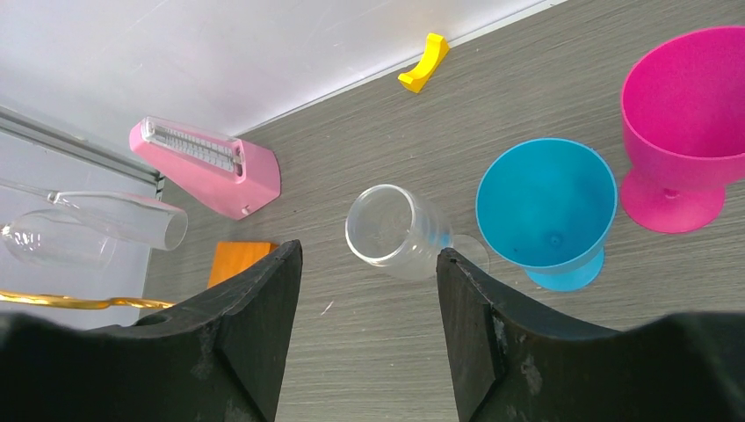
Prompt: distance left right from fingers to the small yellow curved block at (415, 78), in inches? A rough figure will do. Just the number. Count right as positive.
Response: 2

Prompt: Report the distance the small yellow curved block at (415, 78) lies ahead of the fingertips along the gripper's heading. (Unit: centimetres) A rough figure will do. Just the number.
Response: 38

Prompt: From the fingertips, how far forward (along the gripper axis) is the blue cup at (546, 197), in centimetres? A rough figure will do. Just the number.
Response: 12

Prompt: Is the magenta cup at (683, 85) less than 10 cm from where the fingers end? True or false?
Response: false

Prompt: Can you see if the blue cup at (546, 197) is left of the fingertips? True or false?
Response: false

